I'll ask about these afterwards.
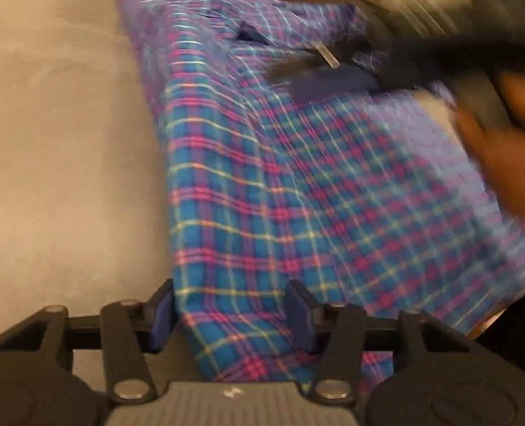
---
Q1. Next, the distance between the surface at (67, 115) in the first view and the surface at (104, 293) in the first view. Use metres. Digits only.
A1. 0.162

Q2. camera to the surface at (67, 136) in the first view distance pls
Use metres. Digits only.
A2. 0.224

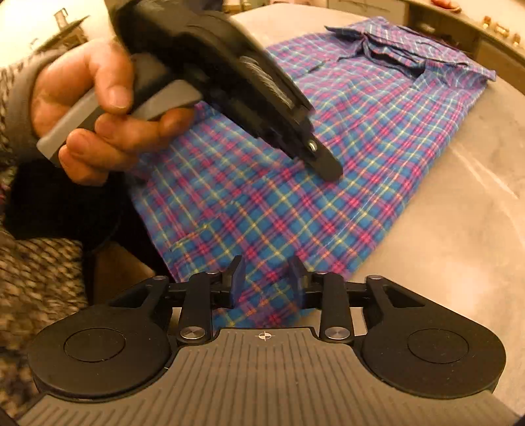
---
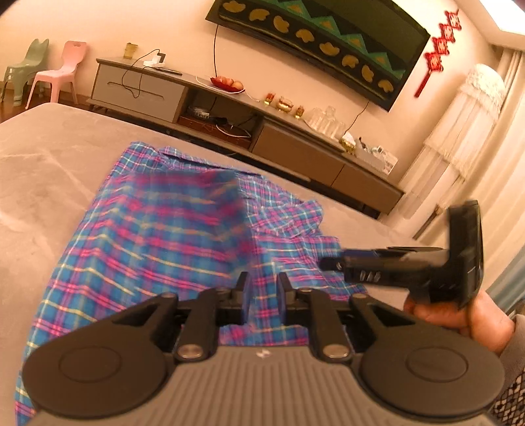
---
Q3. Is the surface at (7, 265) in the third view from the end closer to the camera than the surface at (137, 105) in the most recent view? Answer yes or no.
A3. yes

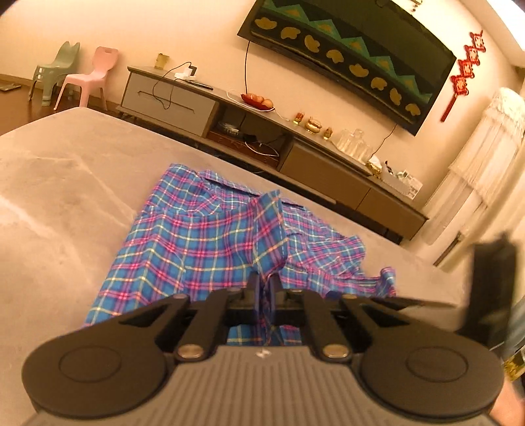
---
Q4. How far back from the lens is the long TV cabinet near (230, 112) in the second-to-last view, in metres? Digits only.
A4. 1.519

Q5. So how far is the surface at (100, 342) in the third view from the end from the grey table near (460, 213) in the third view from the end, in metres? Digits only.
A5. 0.300

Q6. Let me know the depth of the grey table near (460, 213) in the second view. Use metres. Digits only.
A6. 0.206

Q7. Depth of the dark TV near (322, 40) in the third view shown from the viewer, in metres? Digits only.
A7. 1.217

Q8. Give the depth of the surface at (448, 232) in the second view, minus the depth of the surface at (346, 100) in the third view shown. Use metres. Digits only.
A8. -1.380

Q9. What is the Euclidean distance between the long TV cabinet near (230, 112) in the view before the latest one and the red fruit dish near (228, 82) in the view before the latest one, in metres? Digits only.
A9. 0.215

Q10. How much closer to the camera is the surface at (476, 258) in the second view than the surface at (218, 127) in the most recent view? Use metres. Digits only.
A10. 1.290

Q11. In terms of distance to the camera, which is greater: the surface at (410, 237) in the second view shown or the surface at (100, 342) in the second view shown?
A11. surface at (410, 237) in the second view shown

